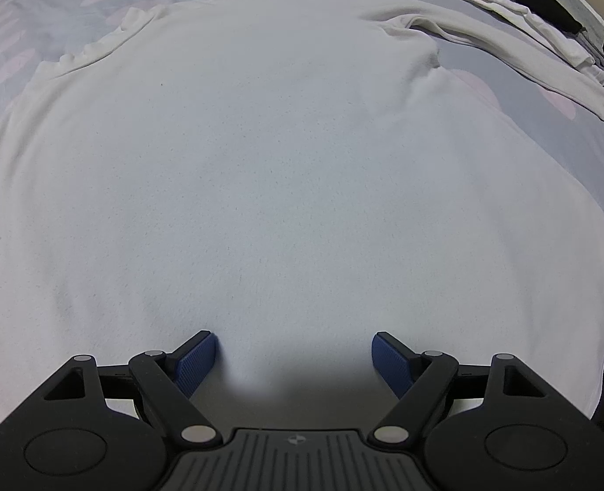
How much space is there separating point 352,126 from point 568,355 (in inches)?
8.14

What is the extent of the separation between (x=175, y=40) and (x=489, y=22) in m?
0.429

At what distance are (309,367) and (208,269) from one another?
0.066 metres

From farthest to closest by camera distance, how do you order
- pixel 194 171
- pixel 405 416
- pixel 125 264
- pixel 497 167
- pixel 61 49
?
pixel 61 49, pixel 497 167, pixel 194 171, pixel 125 264, pixel 405 416

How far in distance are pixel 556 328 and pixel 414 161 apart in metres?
0.142

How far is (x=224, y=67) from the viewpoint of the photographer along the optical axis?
0.218 meters

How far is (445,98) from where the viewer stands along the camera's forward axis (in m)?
0.223

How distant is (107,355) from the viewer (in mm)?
129

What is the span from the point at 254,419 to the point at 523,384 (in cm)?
10.8

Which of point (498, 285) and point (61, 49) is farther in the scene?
point (61, 49)

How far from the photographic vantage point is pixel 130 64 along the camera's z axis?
0.717 feet

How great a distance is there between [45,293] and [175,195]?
91mm

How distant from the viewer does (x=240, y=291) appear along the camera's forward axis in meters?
0.149

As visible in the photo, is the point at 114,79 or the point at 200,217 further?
the point at 114,79

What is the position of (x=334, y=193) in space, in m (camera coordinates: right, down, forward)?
(0.018, -0.028, 0.175)

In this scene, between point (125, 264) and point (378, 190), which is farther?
point (378, 190)

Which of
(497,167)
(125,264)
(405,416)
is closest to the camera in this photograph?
(405,416)

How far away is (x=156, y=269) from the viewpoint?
0.490 feet

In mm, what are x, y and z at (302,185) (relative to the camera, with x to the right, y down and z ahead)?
(0, -33, 176)

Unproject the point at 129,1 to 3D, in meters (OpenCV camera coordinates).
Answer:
(-0.222, -0.323, 0.295)

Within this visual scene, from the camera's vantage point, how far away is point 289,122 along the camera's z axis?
0.195 m

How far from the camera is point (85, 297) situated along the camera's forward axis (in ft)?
0.452

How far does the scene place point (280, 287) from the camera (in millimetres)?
152
